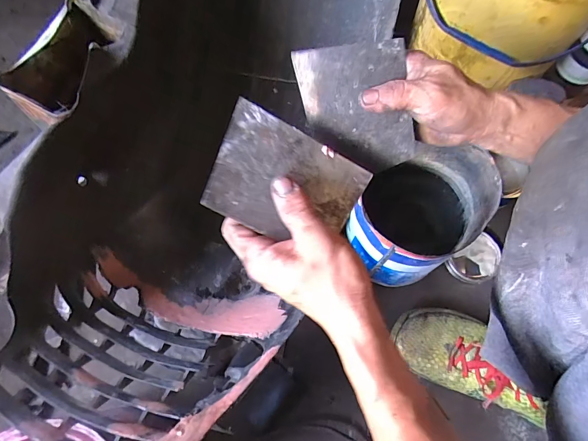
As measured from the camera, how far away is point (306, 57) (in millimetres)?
280

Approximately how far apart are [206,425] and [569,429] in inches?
13.02

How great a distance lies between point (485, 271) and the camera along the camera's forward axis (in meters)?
0.57

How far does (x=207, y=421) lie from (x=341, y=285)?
0.16 meters

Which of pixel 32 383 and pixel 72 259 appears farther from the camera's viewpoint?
pixel 72 259

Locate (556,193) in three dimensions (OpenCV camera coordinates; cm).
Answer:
(16.7, -1.7, 22.6)

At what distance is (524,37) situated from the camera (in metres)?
0.49

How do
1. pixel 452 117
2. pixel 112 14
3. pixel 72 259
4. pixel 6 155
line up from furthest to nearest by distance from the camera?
1. pixel 6 155
2. pixel 72 259
3. pixel 112 14
4. pixel 452 117

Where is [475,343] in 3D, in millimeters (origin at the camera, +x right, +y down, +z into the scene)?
(249, 168, 487)

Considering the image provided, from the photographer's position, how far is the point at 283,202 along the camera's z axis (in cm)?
26.1

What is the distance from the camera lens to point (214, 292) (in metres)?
0.49

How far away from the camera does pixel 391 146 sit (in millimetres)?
321

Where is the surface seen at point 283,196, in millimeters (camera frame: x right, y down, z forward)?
(-8, -18, 261)

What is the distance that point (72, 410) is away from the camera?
1.037 feet

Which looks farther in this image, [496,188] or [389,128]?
[496,188]

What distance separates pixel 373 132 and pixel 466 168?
0.729 ft

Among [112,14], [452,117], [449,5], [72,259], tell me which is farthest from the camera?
[449,5]

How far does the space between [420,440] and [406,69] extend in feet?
0.89

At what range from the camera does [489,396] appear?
1.471 feet

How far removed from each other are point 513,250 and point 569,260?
0.06m

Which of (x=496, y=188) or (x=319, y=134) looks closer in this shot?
(x=319, y=134)

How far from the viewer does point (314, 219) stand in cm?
24.9

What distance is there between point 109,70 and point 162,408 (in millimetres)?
384
